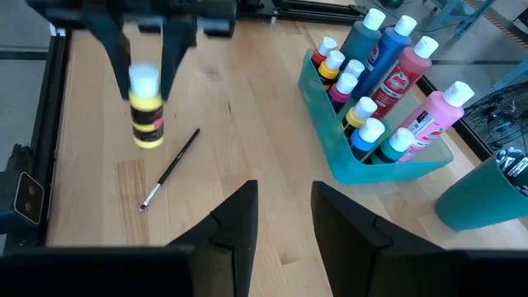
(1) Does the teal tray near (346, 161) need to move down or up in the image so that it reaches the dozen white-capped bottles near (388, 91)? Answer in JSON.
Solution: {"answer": "up"}
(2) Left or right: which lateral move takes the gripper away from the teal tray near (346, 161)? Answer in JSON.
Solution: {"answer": "left"}
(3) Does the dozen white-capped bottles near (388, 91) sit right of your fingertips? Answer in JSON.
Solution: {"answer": true}
